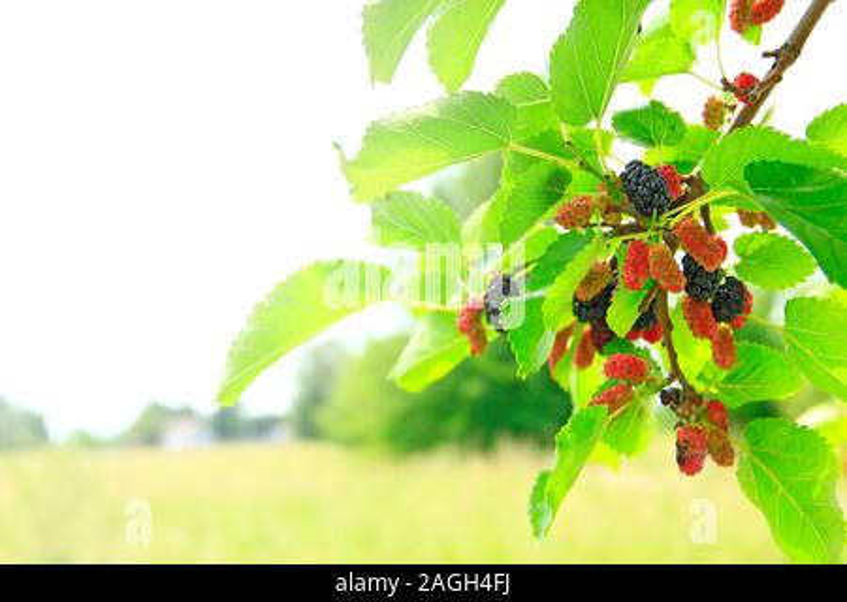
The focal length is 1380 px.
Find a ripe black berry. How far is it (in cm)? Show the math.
Location: (646, 189)
Opposite edges: (627, 164), (661, 213)
Apparent span = sqrt((661 - 627)^2 + (213 - 164)^2) = 60 px
Real span: about 2.3 cm
Depth = focal length * real span / apparent span = 1380 * 2.3 / 60 = 52.9 cm
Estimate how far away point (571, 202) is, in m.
0.549
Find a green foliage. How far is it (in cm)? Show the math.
Location: (428, 142)
Opposite edges: (347, 175), (514, 108)
Apparent span = sqrt((514 - 347)^2 + (175 - 108)^2) = 180 px
Real span: about 7.1 cm
Depth = focal length * real span / apparent span = 1380 * 7.1 / 180 = 54.4 cm
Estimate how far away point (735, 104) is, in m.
0.595
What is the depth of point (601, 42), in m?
0.525
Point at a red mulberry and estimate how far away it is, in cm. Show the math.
Location: (701, 243)
Opposite edges: (680, 222), (721, 262)
Apparent span = sqrt((721 - 680)^2 + (262 - 222)^2) = 57 px
Real span: about 2.2 cm
Depth = focal length * real span / apparent span = 1380 * 2.2 / 57 = 53.3 cm
